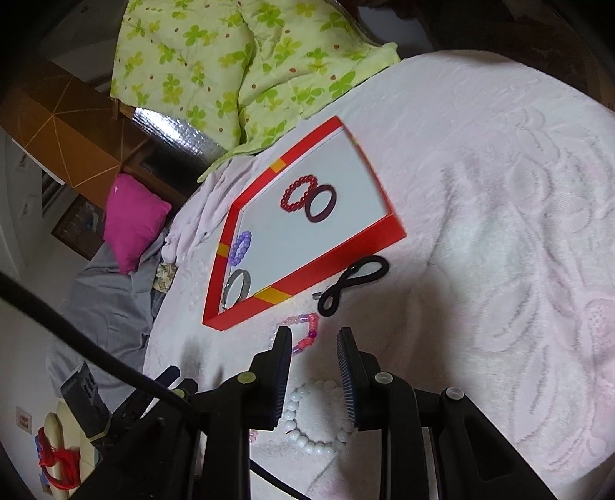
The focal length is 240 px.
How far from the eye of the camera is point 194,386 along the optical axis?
0.211 meters

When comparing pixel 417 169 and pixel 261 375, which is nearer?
pixel 261 375

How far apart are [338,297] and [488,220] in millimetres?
135

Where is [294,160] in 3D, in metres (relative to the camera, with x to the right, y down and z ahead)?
(-0.030, -0.191, 0.376)

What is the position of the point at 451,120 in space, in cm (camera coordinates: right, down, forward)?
(16.3, -17.5, 19.8)

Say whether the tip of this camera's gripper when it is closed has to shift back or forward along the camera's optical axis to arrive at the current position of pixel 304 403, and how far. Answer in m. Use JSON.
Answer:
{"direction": "forward", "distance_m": 0.040}

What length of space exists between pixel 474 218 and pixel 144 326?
0.940m

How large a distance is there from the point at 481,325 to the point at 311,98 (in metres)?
0.727

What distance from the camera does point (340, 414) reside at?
0.146 metres

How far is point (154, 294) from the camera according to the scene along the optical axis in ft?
2.303

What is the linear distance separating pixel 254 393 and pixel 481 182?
21.4 cm

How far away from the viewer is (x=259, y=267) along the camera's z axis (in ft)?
0.975

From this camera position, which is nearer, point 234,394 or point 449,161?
point 234,394

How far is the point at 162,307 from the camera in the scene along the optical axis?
0.663 meters

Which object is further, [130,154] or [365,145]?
[130,154]

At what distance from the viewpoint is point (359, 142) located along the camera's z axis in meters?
0.296

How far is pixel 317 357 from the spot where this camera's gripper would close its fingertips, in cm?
6.4

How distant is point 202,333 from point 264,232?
0.631 feet

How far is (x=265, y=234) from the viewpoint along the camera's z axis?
1.073 ft

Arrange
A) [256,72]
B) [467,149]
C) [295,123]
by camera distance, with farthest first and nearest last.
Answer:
1. [256,72]
2. [295,123]
3. [467,149]

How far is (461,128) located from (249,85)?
769 millimetres

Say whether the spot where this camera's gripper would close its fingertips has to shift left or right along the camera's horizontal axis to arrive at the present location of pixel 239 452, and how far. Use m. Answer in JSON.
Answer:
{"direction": "left", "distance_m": 0.020}

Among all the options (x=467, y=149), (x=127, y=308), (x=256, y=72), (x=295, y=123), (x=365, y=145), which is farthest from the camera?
(x=127, y=308)

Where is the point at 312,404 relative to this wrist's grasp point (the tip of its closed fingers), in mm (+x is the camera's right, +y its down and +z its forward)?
(0, 67, 35)

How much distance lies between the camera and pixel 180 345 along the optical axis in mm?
391

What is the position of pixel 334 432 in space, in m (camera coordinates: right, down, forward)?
(0.016, 0.116, 0.141)

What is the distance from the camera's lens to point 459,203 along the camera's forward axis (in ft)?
0.513
